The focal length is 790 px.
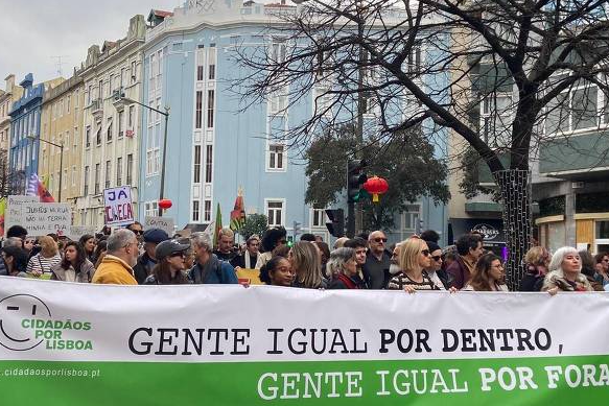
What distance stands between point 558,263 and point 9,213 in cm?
1209

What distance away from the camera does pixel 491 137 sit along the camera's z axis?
13502 mm

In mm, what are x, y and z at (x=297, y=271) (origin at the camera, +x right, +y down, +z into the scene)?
(-62, 579, 6668)

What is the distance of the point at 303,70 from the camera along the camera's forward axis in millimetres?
11433

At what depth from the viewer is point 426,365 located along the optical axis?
19.4 feet

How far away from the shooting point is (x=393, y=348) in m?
5.86

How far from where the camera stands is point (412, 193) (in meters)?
42.3

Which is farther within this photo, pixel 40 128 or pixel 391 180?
pixel 40 128

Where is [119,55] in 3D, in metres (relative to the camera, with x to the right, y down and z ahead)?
(-13.32, -10.62, 56.58)

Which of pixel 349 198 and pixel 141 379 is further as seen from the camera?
pixel 349 198

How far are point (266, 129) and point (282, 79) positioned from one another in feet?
120

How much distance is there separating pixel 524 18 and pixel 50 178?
63172mm

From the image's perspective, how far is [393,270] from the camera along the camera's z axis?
6.58 metres

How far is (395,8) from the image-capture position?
1173 centimetres

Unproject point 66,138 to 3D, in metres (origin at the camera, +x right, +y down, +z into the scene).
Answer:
(-19.79, -5.38, 65.13)

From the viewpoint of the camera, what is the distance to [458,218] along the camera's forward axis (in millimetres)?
48057

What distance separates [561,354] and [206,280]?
324 cm

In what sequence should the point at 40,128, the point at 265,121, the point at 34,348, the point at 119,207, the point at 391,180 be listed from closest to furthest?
1. the point at 34,348
2. the point at 119,207
3. the point at 391,180
4. the point at 265,121
5. the point at 40,128

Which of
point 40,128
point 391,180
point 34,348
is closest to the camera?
point 34,348

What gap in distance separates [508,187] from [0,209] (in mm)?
13281

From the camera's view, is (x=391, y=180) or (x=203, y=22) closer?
(x=391, y=180)

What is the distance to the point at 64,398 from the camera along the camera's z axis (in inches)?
196

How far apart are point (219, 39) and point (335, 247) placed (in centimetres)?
4082
